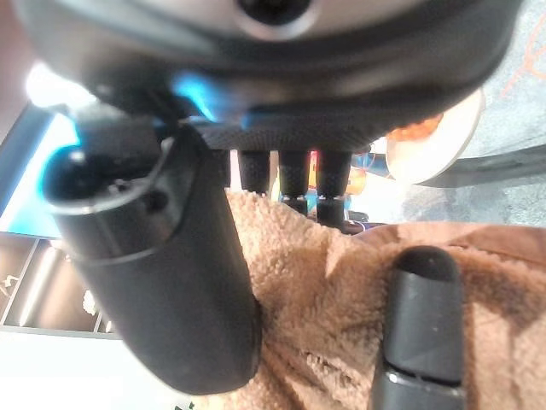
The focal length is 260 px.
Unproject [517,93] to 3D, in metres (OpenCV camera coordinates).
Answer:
(0.453, -0.221, 0.470)

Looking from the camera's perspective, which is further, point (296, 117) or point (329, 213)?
point (329, 213)

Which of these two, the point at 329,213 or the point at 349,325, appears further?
the point at 329,213

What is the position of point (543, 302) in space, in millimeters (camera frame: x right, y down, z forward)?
(79, 26, 73)

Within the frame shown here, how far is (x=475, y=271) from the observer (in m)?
0.081

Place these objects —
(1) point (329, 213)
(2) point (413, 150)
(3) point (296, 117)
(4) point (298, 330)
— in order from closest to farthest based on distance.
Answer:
1. (3) point (296, 117)
2. (4) point (298, 330)
3. (1) point (329, 213)
4. (2) point (413, 150)

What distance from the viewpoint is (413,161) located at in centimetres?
37.1

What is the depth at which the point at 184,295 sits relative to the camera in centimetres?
5.8

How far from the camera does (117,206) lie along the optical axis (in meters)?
0.046

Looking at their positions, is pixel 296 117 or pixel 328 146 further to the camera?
pixel 328 146

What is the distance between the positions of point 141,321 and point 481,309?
97 millimetres

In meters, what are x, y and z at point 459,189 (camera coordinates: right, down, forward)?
(0.429, -0.056, 0.590)

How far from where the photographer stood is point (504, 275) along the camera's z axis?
0.080 metres

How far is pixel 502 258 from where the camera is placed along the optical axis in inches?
3.59

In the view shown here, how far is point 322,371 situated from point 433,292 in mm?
44

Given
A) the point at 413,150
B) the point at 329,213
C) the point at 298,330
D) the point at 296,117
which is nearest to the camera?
the point at 296,117

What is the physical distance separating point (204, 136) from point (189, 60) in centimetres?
4.1

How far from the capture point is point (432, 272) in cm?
6.7

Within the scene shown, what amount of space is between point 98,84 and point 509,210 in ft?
2.270

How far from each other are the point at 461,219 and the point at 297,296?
25.85 inches

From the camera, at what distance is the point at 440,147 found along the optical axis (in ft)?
1.095

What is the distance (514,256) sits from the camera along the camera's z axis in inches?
3.65
